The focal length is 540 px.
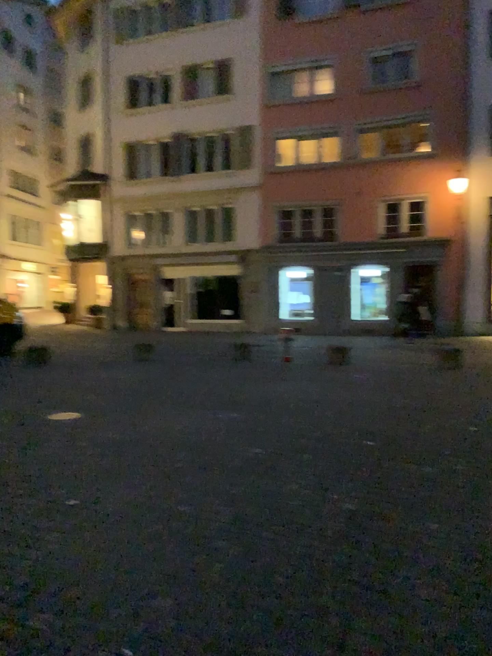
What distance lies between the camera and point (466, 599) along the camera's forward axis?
89.4 inches

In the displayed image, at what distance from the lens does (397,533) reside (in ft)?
9.59

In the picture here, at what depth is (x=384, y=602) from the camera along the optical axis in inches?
90.0

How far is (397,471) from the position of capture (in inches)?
152

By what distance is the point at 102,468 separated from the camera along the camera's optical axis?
13.2 feet

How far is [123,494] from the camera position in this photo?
353cm

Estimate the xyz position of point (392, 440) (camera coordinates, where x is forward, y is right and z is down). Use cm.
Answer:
(457, 124, 101)

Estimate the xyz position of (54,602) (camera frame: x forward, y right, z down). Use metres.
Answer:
(2.33, -0.82, 1.21)

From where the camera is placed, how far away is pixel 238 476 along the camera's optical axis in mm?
3840

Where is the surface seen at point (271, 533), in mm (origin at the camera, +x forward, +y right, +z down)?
(2957, 145, 1156)

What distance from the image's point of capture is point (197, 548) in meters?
2.79

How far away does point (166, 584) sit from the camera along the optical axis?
8.07 ft

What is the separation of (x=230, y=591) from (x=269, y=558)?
1.13ft

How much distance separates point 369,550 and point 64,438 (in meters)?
3.07
